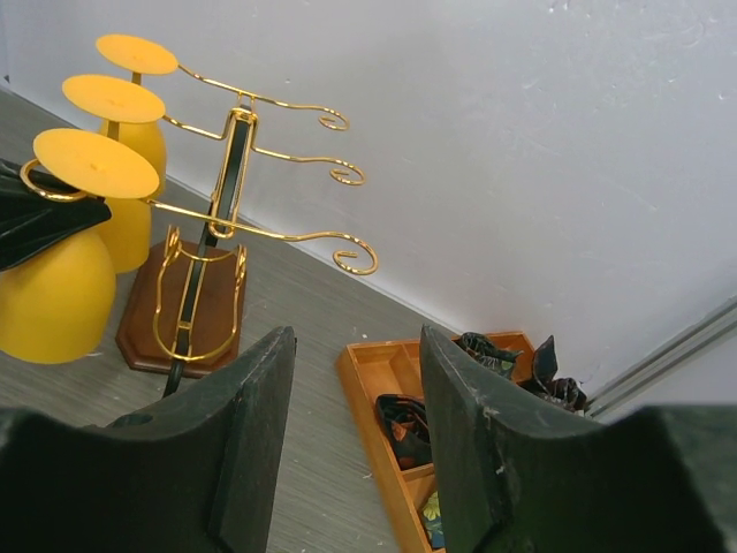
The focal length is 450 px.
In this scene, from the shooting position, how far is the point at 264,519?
0.10 metres

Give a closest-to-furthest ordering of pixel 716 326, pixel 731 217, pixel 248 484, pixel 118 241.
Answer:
pixel 248 484
pixel 118 241
pixel 731 217
pixel 716 326

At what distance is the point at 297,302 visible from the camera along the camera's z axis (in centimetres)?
67.3

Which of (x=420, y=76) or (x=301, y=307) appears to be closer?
(x=420, y=76)

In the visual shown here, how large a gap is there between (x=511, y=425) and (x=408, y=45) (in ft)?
1.92

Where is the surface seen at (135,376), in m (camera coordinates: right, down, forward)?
(-0.252, 0.105, 0.499)

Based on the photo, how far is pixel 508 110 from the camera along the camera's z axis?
1.879 feet

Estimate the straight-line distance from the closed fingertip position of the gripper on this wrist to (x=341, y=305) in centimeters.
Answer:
55.8

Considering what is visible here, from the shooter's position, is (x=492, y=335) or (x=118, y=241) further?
(x=492, y=335)

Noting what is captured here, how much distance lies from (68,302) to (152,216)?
0.38m

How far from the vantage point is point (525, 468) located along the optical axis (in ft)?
0.18

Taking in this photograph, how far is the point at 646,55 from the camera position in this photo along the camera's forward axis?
0.50 meters

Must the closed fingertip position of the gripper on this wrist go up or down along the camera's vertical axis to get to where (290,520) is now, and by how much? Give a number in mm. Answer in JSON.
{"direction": "down", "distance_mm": 229}

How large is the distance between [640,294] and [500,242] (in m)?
0.22

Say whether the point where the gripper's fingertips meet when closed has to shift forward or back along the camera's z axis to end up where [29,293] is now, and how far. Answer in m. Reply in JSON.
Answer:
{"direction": "forward", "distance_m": 0.157}

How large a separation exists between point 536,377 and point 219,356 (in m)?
0.45

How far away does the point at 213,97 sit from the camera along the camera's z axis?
665 mm

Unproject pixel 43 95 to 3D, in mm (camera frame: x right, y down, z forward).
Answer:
(-525, -307, 736)

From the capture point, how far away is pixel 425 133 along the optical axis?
0.62 metres

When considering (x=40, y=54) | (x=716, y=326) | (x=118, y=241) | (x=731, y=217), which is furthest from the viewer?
(x=40, y=54)

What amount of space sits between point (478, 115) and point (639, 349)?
466 millimetres

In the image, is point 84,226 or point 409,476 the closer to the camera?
point 84,226

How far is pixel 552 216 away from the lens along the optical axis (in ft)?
2.09

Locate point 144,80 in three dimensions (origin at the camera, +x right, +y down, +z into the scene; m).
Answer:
(-0.329, -0.305, 0.677)

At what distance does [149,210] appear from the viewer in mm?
452

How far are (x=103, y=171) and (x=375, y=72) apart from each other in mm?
399

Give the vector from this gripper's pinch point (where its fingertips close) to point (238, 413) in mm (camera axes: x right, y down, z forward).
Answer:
(-21, 7, -66)
